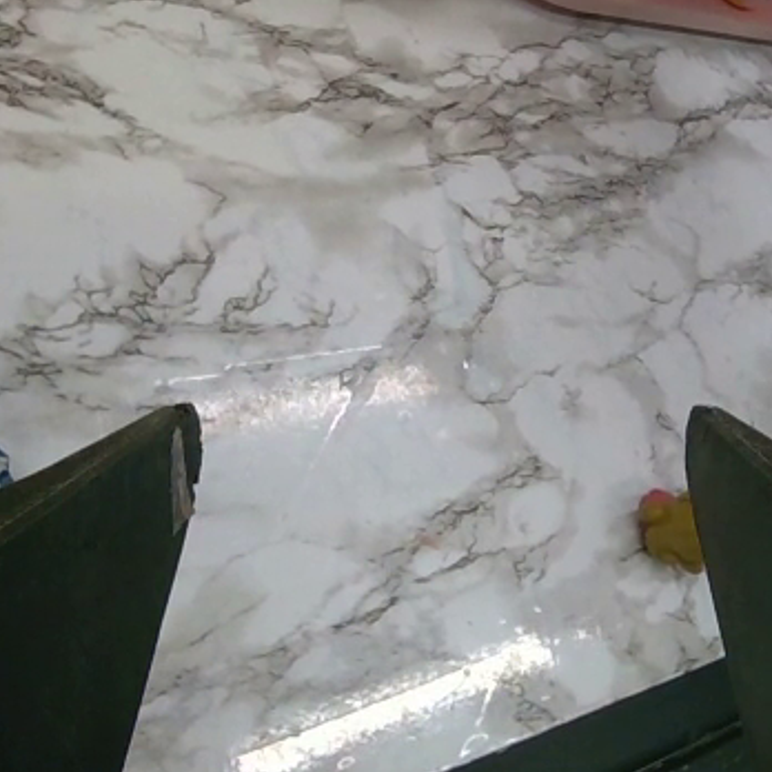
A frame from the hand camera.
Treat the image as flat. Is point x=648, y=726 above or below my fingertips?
Point x=648, y=726 appears below the fingertips in the image.
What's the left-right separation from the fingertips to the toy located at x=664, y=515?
Looks like 97 millimeters right.
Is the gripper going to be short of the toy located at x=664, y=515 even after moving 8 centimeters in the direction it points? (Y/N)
Y.
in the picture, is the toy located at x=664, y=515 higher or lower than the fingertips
The toy located at x=664, y=515 is lower in the picture.
